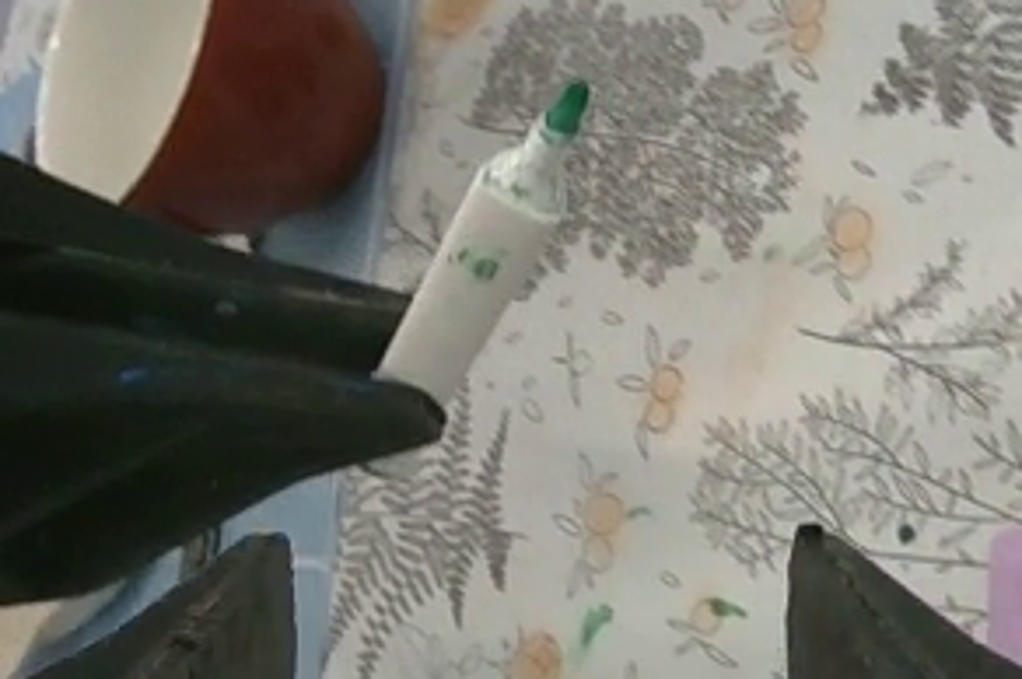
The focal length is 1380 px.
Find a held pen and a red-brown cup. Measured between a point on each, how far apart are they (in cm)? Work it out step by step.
Held pen: pixel (498, 260), depth ~ 19.7 cm
Red-brown cup: pixel (225, 50), depth ~ 38.6 cm
Gap in the image plane ~ 11.5 cm
Depth gap = 38.6 - 19.7 = 18.9 cm
Distance = sqrt(gap in the image plane**2 + depth gap**2) = sqrt(11.5**2 + 18.9**2) = 22.1 cm
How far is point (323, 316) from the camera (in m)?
0.231
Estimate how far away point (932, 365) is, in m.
0.285
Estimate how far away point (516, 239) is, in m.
0.192
